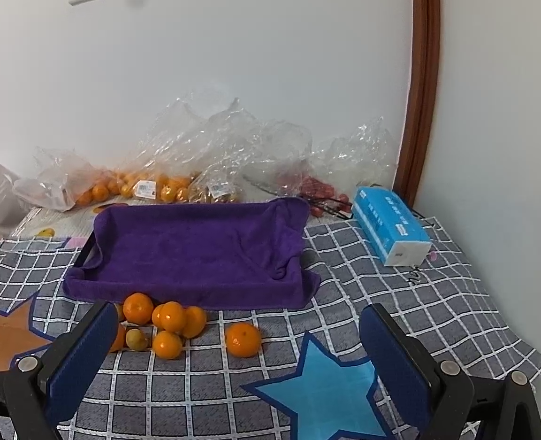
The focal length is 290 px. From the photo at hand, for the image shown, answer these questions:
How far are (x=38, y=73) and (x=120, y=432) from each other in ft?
2.511

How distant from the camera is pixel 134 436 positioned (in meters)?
0.202

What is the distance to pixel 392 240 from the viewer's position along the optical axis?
1.373 feet

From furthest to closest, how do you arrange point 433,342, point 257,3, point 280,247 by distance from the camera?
1. point 257,3
2. point 280,247
3. point 433,342

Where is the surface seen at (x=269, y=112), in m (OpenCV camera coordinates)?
(0.002, -0.245, 0.631)

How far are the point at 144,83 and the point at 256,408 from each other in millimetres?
639

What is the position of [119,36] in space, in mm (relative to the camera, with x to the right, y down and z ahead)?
(-320, -411, 479)

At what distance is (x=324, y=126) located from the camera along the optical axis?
663 mm

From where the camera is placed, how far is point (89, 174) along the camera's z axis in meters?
0.519

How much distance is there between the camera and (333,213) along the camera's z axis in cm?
56.1

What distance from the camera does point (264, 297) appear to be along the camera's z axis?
365mm

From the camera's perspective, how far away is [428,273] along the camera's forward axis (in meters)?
0.429

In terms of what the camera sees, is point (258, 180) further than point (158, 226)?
Yes

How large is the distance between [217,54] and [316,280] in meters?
0.496

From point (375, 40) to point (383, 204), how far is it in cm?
40.9

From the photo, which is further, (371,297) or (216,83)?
(216,83)

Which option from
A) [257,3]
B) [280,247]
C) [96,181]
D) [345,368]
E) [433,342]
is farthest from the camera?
[96,181]

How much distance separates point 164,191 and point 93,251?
205 millimetres

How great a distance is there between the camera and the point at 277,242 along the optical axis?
1.549ft

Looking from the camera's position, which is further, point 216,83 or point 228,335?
point 216,83

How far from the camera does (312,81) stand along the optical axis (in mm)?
602

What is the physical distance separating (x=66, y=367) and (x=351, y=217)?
0.563 meters

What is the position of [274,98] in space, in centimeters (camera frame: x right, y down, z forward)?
(1.3, -27.5, 61.5)
